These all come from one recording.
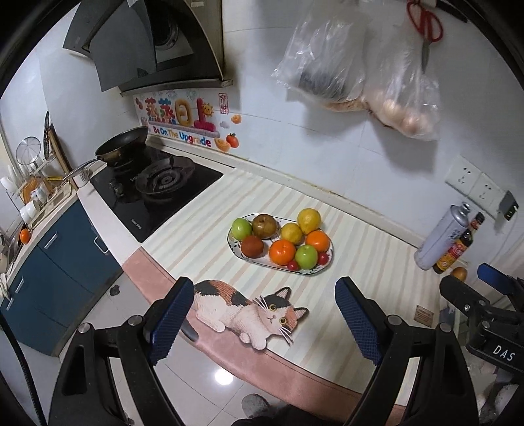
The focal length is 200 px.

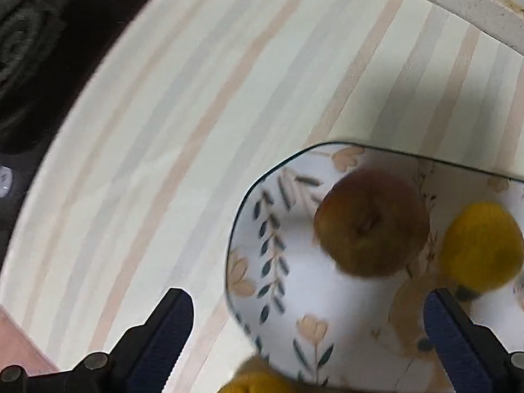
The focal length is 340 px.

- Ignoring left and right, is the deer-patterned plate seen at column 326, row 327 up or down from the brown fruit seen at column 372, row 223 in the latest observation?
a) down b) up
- a)
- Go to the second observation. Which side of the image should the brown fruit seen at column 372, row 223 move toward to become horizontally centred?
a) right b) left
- b)
